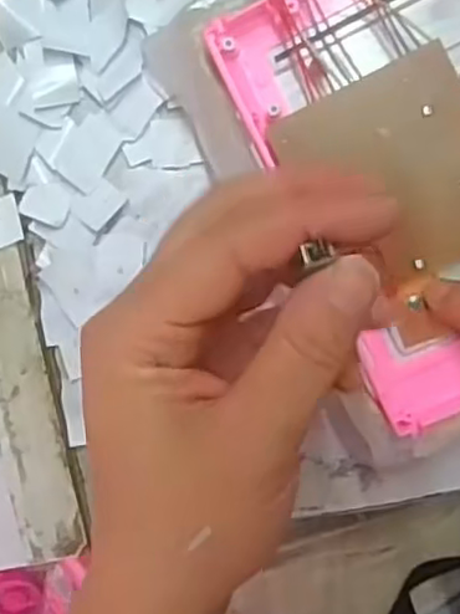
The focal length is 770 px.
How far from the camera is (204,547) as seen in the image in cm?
19.7

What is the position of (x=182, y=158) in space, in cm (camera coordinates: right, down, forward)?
(-2.0, -6.2, 32.2)

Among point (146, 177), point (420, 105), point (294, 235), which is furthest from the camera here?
point (146, 177)

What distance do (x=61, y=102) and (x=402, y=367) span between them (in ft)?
0.581

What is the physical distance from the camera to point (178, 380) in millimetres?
203

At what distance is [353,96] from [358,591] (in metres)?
0.235

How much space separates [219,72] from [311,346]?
12.9 cm

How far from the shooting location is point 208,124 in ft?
0.981

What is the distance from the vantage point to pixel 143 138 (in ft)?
1.063

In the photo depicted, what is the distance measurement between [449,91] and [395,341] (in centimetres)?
9.1

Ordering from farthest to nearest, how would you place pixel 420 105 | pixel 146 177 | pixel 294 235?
pixel 146 177 > pixel 420 105 > pixel 294 235

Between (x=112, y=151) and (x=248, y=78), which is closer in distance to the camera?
(x=248, y=78)

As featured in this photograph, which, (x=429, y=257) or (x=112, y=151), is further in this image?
(x=112, y=151)

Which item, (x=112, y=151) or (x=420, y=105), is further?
(x=112, y=151)

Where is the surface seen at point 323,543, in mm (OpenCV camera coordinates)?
(45, 115, 382)

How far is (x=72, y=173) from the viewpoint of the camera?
32.7 cm

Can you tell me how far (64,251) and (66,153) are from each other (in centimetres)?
4.2

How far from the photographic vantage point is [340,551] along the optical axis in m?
0.380

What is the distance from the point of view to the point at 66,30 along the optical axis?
12.65 inches

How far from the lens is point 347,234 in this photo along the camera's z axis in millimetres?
195

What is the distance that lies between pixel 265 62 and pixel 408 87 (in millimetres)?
52

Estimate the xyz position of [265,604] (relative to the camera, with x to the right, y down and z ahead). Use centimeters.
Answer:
(1.8, 15.3, 40.4)

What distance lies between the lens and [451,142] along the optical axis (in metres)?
0.278
